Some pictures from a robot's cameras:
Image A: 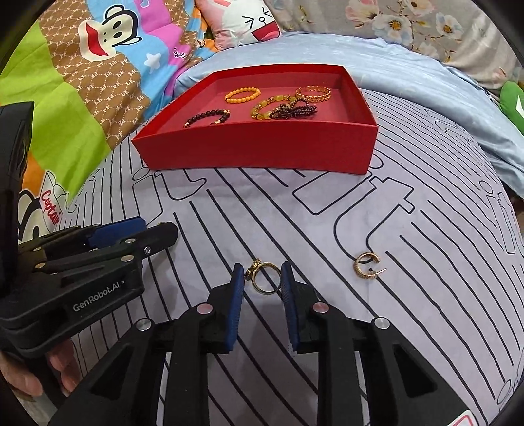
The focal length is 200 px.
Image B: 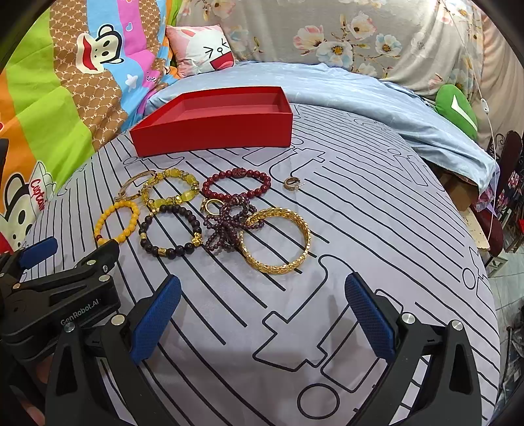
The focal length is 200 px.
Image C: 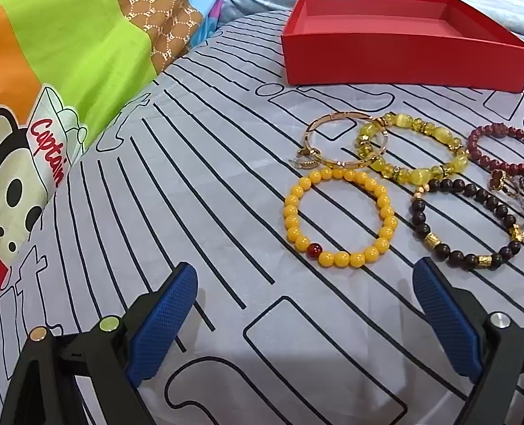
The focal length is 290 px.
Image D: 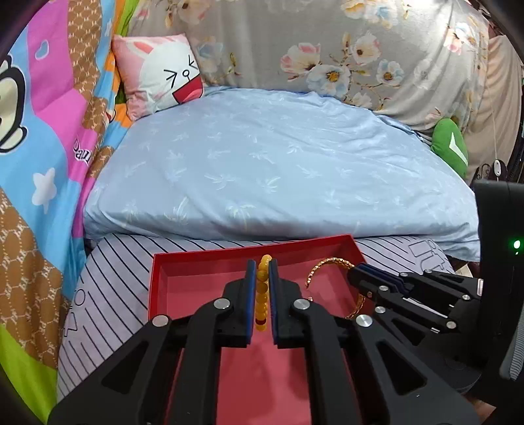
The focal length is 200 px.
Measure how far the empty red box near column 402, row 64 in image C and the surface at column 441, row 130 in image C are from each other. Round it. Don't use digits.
eight centimetres
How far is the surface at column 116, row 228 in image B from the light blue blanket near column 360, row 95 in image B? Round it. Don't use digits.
sixty-seven centimetres
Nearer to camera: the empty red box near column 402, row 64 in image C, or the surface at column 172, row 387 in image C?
the surface at column 172, row 387 in image C
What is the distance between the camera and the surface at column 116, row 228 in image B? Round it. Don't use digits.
seventeen centimetres
